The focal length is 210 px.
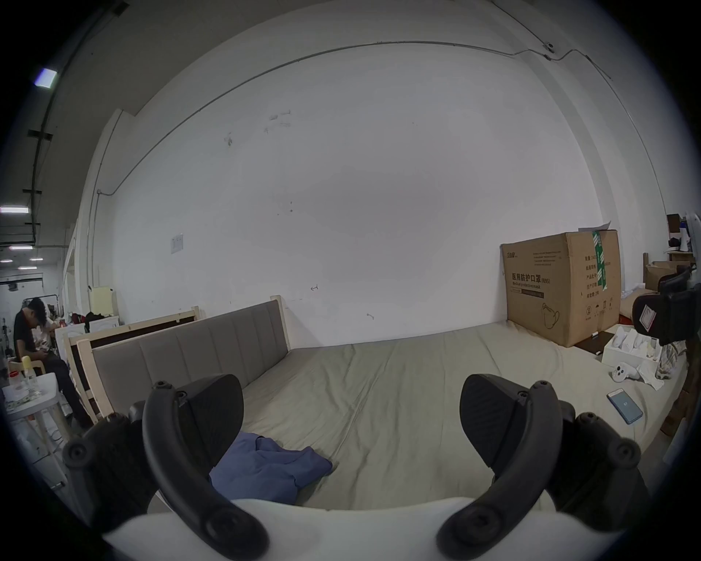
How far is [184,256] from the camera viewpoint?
1511 mm

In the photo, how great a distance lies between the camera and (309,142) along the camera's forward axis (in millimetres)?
1282

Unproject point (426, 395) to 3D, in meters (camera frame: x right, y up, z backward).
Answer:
(0.254, -0.377, -0.594)

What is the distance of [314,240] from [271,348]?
0.716 m

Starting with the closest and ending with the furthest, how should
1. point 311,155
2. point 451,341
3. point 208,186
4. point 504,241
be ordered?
point 451,341, point 504,241, point 311,155, point 208,186

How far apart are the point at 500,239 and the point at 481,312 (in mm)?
491

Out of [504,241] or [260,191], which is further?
[260,191]

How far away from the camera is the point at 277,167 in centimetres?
132.8

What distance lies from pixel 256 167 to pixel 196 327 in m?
1.291

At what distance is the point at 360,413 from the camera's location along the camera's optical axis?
1.845 feet

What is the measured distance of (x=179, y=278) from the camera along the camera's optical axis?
1.534m

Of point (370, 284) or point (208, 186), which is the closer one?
point (370, 284)

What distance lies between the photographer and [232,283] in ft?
4.671

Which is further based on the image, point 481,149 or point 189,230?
point 189,230

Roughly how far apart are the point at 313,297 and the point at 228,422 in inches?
50.29

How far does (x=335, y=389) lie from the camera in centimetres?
74.3

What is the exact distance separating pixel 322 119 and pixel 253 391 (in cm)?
179.2

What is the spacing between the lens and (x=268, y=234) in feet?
4.455

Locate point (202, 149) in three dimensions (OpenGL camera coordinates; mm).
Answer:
(-1490, 1332, -1457)

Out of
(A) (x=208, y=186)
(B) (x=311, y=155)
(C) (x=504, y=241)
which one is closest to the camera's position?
(C) (x=504, y=241)

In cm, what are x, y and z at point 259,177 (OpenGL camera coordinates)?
(-69.0, 78.7, -135.4)

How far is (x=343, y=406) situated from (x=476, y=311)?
1023mm

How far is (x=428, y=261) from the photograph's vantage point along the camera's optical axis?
1.205 meters
